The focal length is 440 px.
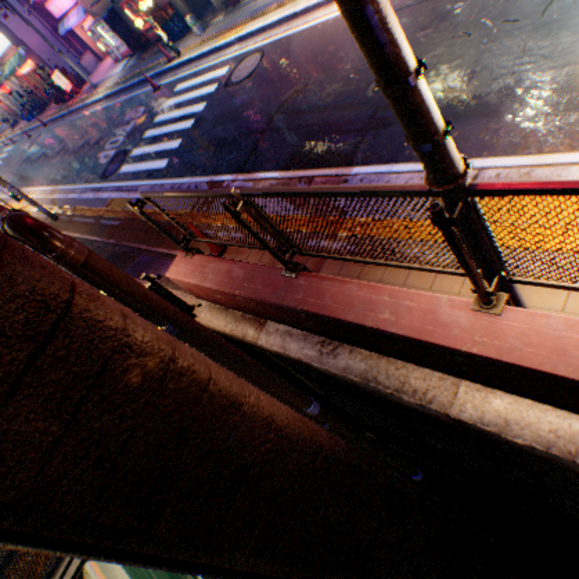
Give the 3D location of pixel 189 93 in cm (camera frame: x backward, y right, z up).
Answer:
(-1502, -350, 670)

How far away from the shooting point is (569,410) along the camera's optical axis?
3775mm

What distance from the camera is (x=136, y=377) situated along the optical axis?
2.71 metres

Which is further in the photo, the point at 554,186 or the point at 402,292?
the point at 402,292

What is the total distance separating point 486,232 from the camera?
3.29 m

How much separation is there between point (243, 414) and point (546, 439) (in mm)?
2500

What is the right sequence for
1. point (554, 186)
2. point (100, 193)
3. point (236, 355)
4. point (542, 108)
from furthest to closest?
1. point (100, 193)
2. point (542, 108)
3. point (236, 355)
4. point (554, 186)

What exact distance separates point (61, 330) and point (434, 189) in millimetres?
2426

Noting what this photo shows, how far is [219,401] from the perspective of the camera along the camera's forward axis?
3214mm

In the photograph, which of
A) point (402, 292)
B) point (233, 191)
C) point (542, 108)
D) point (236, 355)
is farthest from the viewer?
point (542, 108)

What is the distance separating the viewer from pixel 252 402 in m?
3.50

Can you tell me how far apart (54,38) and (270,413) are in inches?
1211

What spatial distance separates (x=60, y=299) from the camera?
232cm

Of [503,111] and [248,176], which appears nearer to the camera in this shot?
[503,111]

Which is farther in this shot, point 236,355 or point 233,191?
point 236,355

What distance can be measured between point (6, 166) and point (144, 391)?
117ft

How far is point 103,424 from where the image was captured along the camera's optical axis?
2.59 m

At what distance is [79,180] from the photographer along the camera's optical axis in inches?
690

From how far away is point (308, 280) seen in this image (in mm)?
5197

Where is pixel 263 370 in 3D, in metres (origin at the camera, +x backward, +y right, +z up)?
(-5.45, -0.34, -1.00)

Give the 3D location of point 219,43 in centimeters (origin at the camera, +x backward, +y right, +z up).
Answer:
(-1513, -246, 841)

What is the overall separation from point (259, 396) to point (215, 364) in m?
0.51

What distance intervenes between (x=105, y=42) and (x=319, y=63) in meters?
17.7
